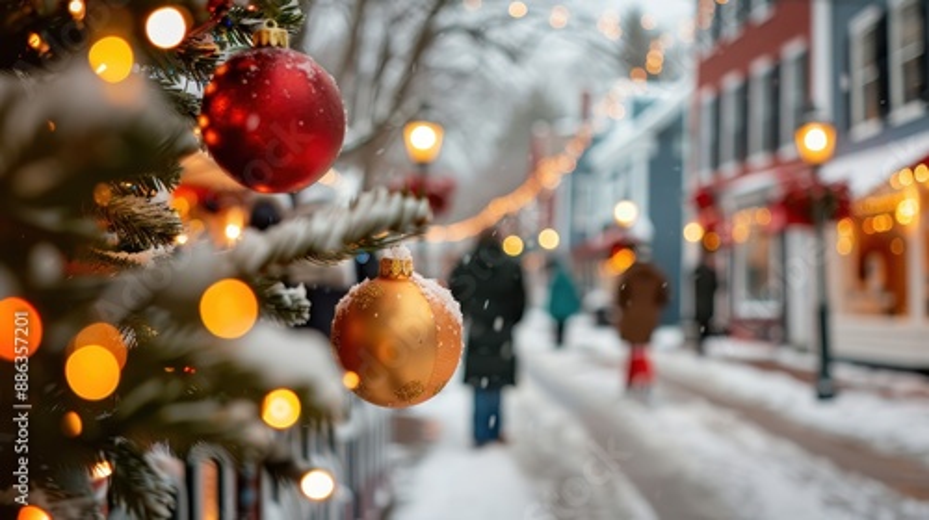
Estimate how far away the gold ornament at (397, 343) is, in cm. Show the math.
Endpoints: (396, 259), (396, 408)
Physical size: about 25.0 cm
Size in pixels = 408 - 259 = 149 px
Focal length: about 940 px
Depth = focal length * physical size / size in pixels = 940 * 25.0 / 149 = 157.7 cm
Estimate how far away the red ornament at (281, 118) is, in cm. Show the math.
Endpoints: (220, 64), (327, 171)
Physical size: about 23.7 cm
Size in pixels = sqrt((327 - 220)^2 + (171 - 64)^2) = 151 px
Depth = focal length * physical size / size in pixels = 940 * 23.7 / 151 = 147.5 cm
